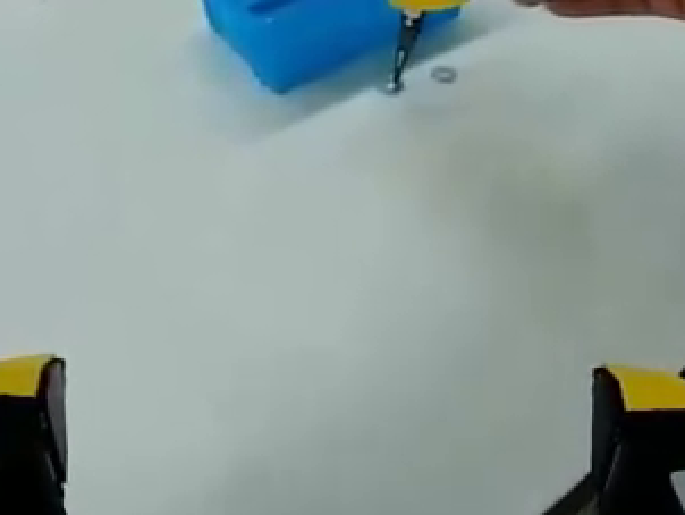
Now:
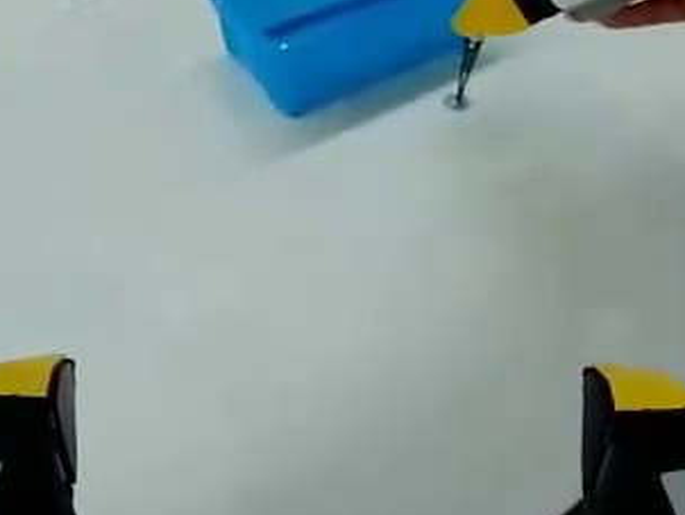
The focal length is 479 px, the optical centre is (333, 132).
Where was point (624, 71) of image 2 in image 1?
[617, 44]
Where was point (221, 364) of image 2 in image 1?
[209, 349]
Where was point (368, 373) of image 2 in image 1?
[359, 355]
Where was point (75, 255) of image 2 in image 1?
[62, 241]
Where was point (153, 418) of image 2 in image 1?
[141, 406]
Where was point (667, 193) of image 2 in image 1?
[663, 168]
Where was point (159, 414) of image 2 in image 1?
[148, 401]
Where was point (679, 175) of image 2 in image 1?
[674, 150]
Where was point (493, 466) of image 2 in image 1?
[488, 450]
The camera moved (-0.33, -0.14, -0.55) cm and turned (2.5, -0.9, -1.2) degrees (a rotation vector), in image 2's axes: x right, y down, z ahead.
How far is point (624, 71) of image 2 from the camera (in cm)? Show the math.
Same point in image 1: (617, 44)
Lens distortion: too large to triangulate
Estimated depth ≈ 30.4 cm
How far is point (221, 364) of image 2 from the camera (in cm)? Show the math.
Same point in image 1: (209, 349)
Lens distortion: too large to triangulate
Estimated depth ≈ 18.0 cm
